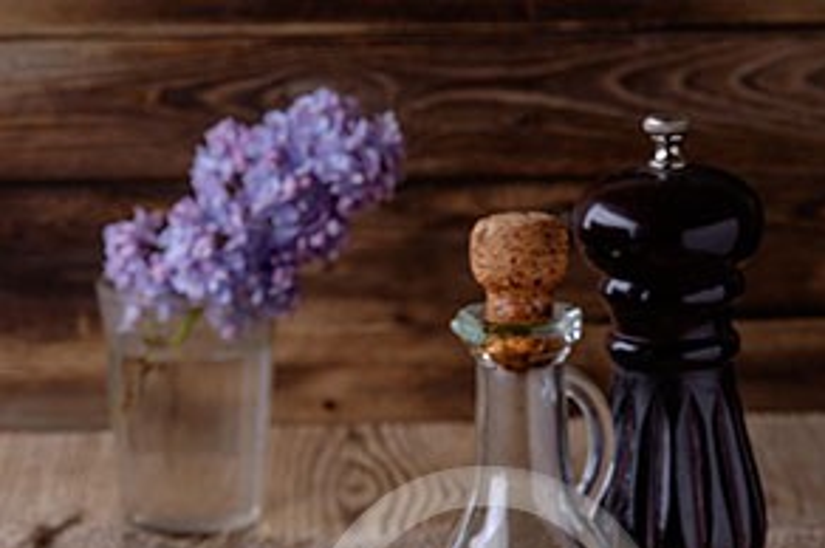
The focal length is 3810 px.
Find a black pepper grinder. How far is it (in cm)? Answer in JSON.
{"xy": [685, 436], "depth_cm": 120.7}
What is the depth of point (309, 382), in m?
1.868
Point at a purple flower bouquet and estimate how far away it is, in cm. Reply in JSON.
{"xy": [224, 303], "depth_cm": 154.4}
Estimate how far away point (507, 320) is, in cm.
115.9
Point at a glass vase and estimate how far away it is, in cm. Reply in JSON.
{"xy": [187, 419], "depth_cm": 159.3}
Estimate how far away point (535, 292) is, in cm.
115.3
